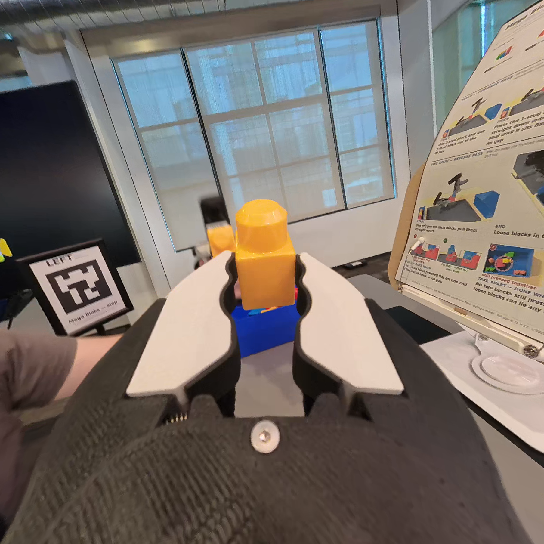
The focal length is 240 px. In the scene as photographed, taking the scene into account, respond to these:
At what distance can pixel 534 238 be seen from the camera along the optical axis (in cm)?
26.0

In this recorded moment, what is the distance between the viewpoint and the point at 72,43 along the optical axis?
6.680ft

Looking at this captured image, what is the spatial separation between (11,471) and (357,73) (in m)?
3.922

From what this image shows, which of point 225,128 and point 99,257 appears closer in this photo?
point 99,257

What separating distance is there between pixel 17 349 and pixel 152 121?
2990mm

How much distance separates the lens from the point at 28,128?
1.191m

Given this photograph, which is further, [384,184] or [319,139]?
[384,184]

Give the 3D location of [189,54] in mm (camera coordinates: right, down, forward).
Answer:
(-883, -2317, 2527)

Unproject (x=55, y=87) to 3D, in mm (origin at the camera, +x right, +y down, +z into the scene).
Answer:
(-1076, -915, 1172)

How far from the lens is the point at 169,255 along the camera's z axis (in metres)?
2.874

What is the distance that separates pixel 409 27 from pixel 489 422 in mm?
3881

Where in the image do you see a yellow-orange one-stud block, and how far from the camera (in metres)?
(264, 269), 0.125 metres

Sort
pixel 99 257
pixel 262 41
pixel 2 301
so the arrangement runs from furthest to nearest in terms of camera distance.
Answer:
pixel 262 41 > pixel 2 301 > pixel 99 257

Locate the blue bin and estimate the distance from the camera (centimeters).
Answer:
(261, 326), 55.9 centimeters

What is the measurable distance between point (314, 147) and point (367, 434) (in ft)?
11.071

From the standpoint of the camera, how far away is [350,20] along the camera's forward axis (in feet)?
8.727

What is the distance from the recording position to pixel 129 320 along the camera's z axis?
2856mm

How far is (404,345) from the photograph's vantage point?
0.076m

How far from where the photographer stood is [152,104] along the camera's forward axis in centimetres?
256.9
